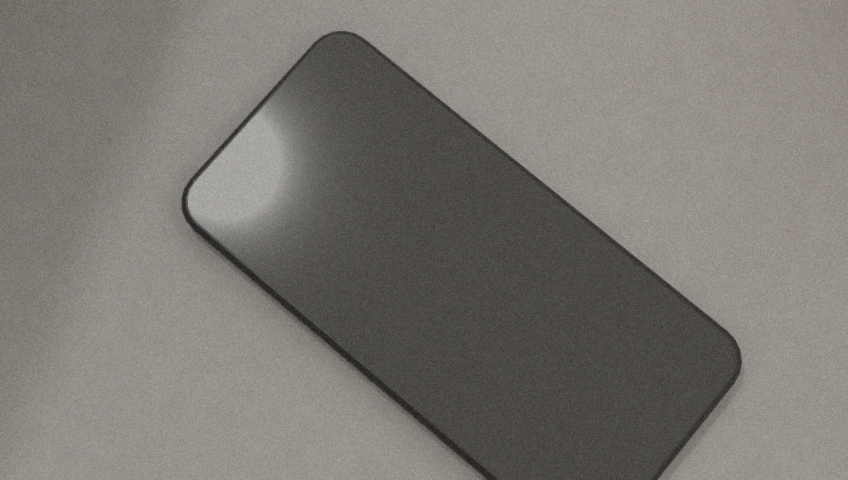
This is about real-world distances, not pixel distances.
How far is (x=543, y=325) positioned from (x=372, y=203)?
5.6 centimetres

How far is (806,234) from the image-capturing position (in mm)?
375

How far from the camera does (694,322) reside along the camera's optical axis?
362mm

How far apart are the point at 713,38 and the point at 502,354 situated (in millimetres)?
109

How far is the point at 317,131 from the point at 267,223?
0.029 metres

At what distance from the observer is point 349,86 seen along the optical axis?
14.78 inches

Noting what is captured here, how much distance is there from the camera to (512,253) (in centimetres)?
36.6

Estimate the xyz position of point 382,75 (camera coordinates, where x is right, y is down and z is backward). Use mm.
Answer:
(-11, -45, -376)

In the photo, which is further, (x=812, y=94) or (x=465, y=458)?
(x=812, y=94)

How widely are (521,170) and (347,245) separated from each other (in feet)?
0.168

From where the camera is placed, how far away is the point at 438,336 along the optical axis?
0.361m

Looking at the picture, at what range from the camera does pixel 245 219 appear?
0.368 m

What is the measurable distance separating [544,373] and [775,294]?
2.67 inches

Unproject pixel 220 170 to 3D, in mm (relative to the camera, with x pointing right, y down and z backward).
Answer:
(-55, -19, -370)

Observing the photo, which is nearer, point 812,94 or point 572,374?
point 572,374

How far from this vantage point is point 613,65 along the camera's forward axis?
15.17 inches

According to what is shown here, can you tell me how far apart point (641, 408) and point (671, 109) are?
3.35 inches

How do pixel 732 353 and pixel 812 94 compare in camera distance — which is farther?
pixel 812 94

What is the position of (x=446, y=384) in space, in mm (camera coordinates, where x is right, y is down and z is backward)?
(6, 38, -358)

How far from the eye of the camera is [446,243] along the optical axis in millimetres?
366

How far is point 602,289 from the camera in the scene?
36.4 cm
